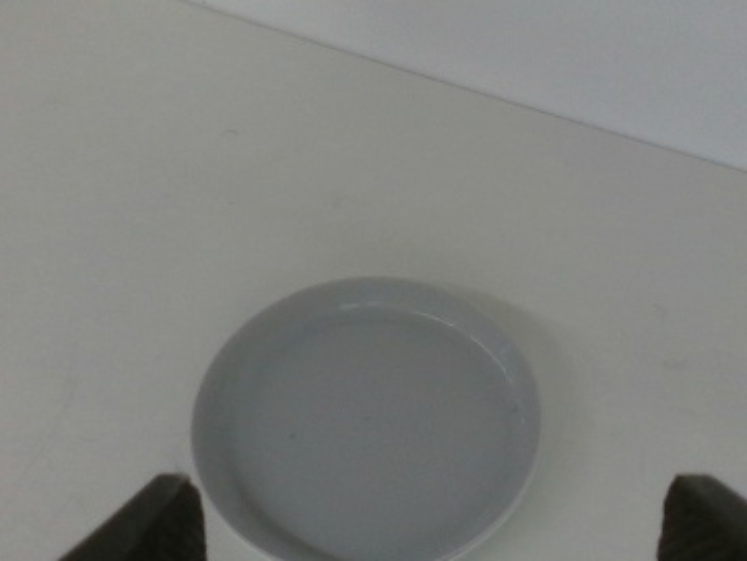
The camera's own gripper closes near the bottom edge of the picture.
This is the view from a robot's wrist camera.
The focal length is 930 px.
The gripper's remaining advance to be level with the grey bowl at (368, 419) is 359 millimetres.
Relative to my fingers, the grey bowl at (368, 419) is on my left.
